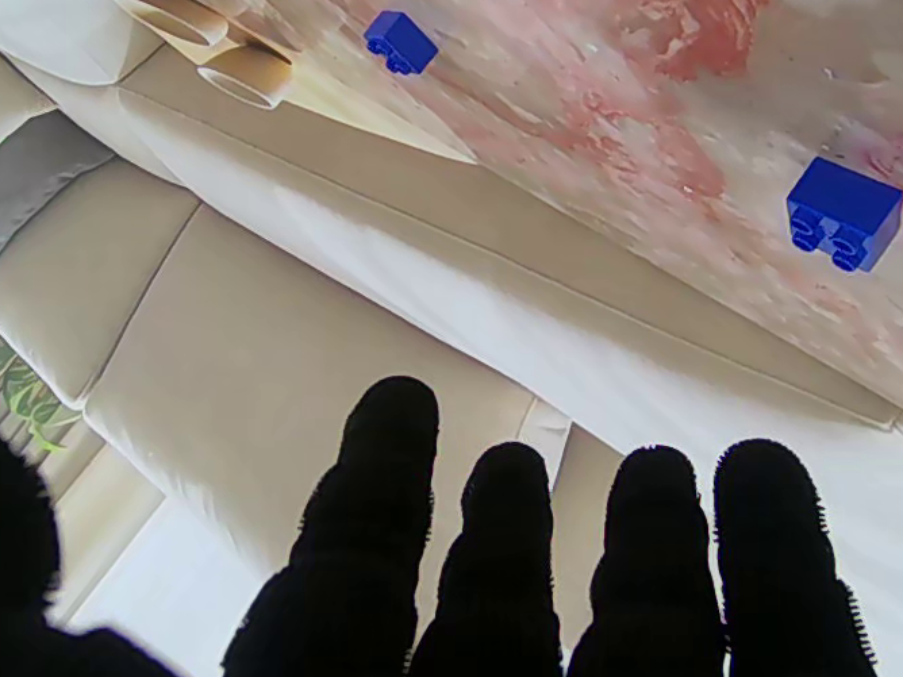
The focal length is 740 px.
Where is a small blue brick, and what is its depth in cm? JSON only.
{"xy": [845, 208], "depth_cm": 24.9}
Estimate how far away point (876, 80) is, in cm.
20.5
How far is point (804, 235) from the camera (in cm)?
26.4
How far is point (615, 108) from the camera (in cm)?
32.9
